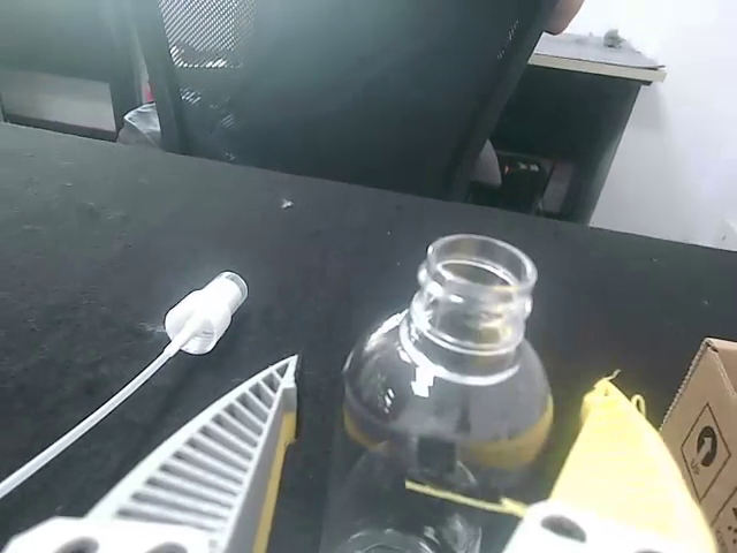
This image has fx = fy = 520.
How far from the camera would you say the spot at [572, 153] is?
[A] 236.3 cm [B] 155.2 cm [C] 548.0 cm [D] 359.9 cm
B
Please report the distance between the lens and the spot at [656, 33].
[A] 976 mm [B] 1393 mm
B
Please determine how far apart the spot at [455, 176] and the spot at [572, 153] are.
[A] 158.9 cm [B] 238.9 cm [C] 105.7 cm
C
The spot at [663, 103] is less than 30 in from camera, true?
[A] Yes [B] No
B
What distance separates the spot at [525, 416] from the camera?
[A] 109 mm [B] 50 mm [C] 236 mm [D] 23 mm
A
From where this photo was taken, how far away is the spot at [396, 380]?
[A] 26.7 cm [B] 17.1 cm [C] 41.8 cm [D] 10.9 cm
D
